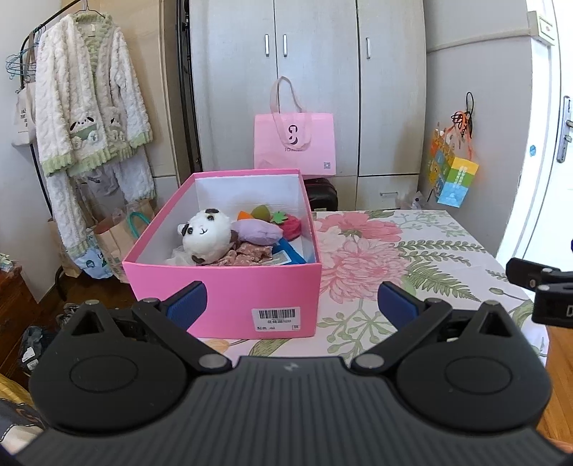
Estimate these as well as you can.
Prompt: Tell me the distance between the camera and the spot at (401, 186).
Response: Somewhere near 50 inches.

Prompt: What is the depth value of the spot at (100, 117)?
Response: About 30 inches.

Prompt: Can you tell how far the spot at (448, 262) is from the camera?
Response: It's 16 inches away.

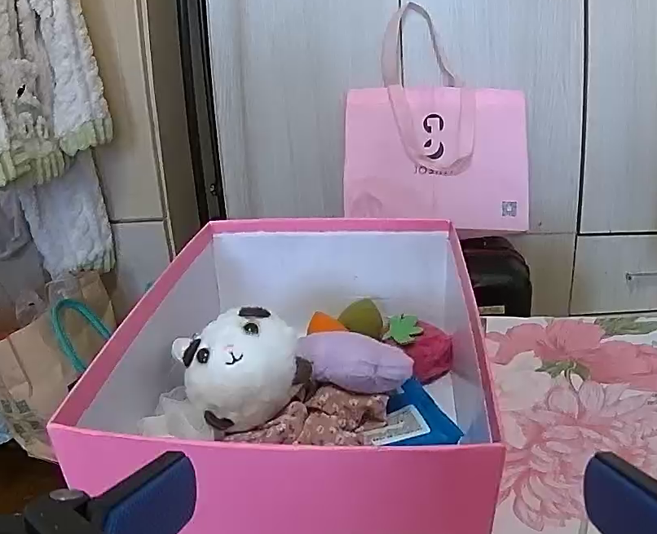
Prompt: Tell me the distance between the camera and the spot at (207, 284).
Response: Somewhere near 20 inches.

Prompt: What is the depth value of the spot at (434, 436)?
Response: About 14 inches.

Prompt: Can you tell how far the spot at (262, 57) is from the camera?
Response: It's 43 inches away.

